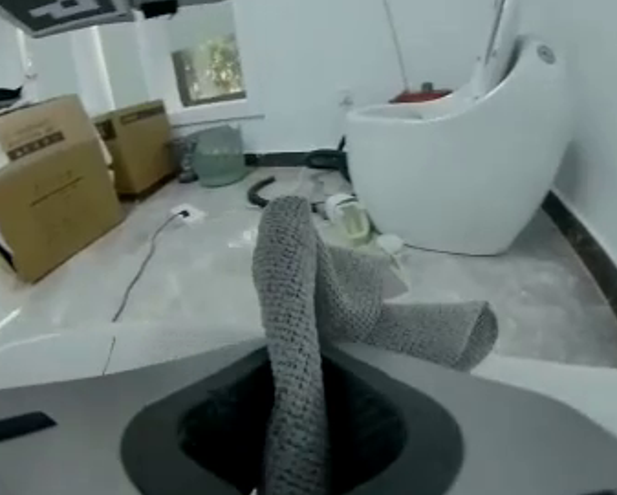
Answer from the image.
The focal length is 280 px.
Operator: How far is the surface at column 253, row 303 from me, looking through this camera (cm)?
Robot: 83.5
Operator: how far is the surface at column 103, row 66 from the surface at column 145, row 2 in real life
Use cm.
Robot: 321.8
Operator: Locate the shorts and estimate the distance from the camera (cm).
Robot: not visible
